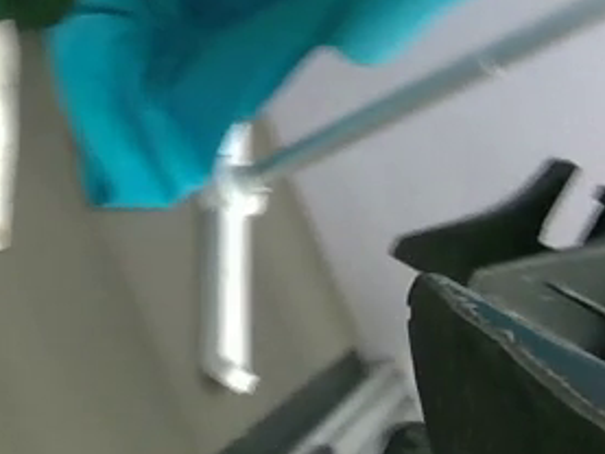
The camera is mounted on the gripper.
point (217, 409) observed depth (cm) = 64
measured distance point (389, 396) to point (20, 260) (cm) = 49
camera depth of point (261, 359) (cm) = 72
